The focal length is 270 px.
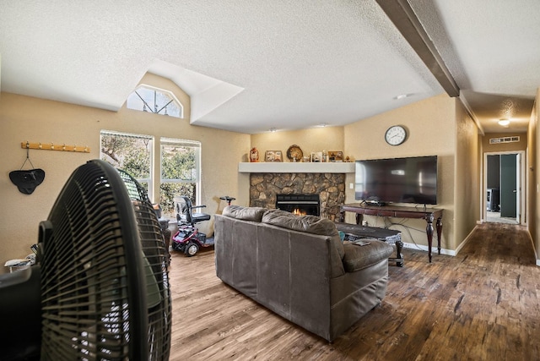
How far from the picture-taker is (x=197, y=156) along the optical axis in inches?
206

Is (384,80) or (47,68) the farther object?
(384,80)

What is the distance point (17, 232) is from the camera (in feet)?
10.5

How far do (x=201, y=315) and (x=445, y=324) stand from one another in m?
2.02

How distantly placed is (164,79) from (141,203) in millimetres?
4707

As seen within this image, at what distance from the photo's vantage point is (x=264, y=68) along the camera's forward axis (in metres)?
3.09

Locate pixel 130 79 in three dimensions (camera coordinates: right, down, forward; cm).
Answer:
(-162, -117, 310)

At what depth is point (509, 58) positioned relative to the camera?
2910 millimetres

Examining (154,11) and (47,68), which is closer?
(154,11)

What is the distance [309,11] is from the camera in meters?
2.17

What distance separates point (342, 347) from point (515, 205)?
8.81 meters

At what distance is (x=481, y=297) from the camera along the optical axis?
268cm

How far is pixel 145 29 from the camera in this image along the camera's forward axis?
2.28 meters

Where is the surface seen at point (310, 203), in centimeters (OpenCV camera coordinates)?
(89, 49, 581)

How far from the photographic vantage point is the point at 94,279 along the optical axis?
0.35 m

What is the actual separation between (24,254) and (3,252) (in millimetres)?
186

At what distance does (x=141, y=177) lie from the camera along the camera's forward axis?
439cm

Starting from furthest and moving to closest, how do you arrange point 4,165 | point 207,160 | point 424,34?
point 207,160 > point 4,165 > point 424,34

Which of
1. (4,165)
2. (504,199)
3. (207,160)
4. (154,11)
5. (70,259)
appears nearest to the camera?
(70,259)

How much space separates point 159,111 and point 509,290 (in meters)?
5.34

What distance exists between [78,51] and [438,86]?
4479 millimetres

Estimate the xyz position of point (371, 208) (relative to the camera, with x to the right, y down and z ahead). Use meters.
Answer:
(1.70, 0.46, 4.47)

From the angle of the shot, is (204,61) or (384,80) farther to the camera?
(384,80)
